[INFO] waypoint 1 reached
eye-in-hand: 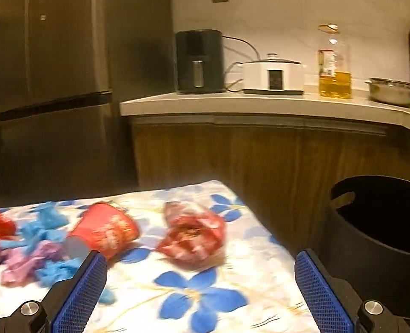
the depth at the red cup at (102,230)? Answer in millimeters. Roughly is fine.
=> about 287 millimeters
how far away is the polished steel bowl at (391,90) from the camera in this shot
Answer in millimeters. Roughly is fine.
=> about 920 millimeters
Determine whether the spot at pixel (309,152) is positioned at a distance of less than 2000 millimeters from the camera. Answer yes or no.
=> yes
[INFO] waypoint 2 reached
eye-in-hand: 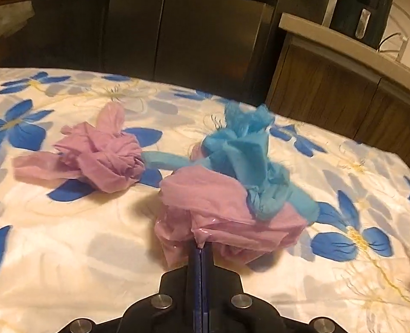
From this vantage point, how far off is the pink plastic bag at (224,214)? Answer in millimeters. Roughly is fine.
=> about 123 millimeters
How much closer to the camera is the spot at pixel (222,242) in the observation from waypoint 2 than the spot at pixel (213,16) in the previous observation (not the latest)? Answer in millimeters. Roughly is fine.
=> 1130 millimeters
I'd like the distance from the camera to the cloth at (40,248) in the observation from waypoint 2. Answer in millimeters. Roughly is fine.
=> about 122 millimeters
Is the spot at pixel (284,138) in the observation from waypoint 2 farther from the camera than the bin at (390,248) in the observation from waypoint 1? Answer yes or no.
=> yes
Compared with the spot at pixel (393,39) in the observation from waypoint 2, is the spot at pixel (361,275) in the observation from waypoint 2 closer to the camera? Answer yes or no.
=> yes
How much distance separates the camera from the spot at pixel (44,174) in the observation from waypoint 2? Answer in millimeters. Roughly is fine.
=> about 162 millimeters
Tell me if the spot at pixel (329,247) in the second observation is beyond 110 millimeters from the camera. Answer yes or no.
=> yes
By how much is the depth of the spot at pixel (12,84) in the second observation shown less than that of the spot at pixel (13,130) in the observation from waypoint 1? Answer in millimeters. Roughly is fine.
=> 684 millimeters
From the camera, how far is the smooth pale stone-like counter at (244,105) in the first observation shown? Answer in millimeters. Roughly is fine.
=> about 811 millimeters
